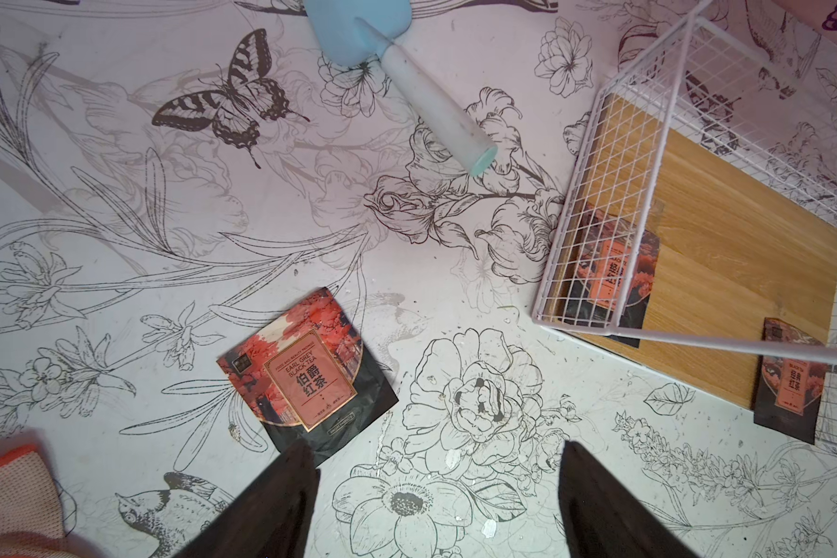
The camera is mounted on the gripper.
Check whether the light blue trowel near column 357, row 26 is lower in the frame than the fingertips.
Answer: Nope.
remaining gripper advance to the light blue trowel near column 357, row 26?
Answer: Approximately 215 mm.
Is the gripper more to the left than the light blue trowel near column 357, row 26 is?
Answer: nope
